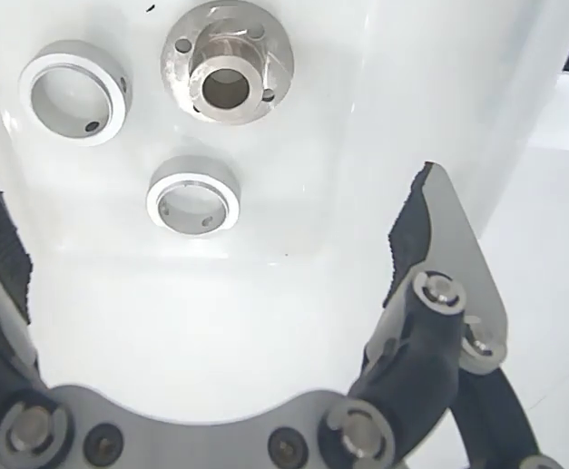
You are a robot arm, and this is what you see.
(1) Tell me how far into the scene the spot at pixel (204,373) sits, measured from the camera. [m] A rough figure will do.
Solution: 0.38 meters
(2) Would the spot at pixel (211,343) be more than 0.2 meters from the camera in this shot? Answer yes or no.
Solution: yes
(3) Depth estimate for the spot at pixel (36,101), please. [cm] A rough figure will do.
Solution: 17 centimeters
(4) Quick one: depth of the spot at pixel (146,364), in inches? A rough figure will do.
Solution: 14 inches
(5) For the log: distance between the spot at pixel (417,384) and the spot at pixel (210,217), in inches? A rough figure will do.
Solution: 7 inches
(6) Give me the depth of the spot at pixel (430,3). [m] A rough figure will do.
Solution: 0.17 meters
